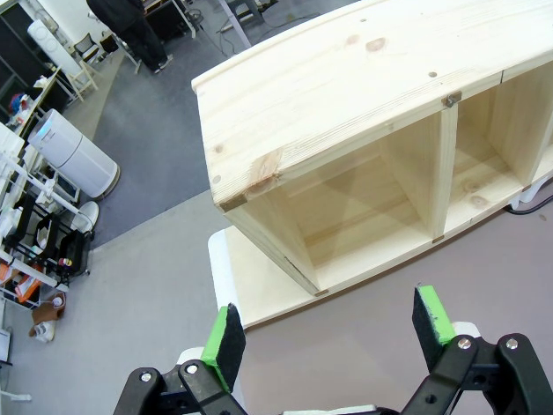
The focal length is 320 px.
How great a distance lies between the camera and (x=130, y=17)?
2578 millimetres

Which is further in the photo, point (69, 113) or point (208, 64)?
point (69, 113)

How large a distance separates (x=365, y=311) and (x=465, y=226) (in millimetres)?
205

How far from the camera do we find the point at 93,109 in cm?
358.1

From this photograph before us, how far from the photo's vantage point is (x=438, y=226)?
398mm

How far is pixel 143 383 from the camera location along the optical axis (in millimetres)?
80

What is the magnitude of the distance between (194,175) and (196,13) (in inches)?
108.88

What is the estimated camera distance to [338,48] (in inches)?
11.17

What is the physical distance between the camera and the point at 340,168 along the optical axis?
21.02 inches

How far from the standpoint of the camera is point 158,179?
7.280 feet

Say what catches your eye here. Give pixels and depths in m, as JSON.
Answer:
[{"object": "wooden shelf", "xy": [348, 75], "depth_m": 0.260}]

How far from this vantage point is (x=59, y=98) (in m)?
3.75

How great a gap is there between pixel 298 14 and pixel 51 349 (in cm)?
354.7

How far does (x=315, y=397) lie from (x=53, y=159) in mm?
2376

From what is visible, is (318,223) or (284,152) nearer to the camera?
(284,152)

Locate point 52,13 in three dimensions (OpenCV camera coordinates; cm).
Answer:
(-339.1, -294.9, 328.7)

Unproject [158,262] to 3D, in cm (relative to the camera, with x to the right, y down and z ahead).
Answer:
(-71.5, 33.0, 183.1)

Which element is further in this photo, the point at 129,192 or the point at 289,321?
the point at 129,192
